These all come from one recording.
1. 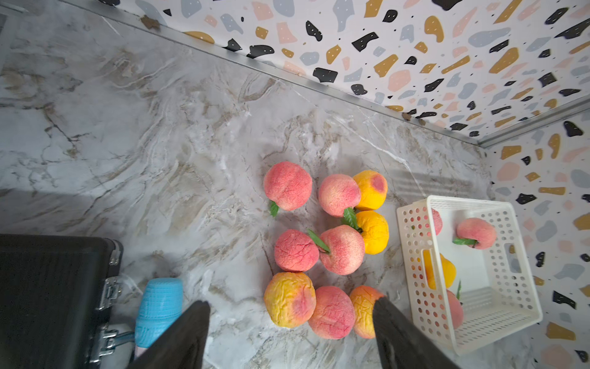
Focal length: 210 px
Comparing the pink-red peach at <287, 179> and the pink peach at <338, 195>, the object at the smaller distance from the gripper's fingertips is the pink-red peach.
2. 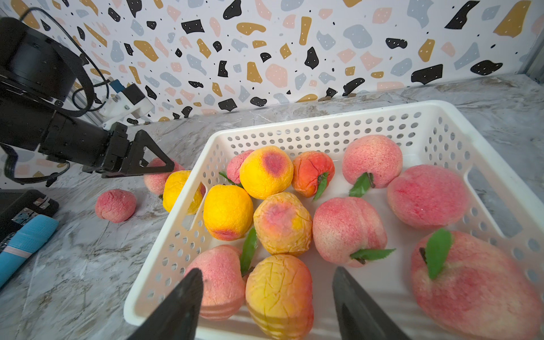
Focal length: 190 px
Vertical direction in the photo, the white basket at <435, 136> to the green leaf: down.
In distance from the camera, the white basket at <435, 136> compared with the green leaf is farther.
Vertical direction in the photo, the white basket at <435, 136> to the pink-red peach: down.
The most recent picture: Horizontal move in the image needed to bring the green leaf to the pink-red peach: left.
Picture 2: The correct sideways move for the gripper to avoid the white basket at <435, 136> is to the left.
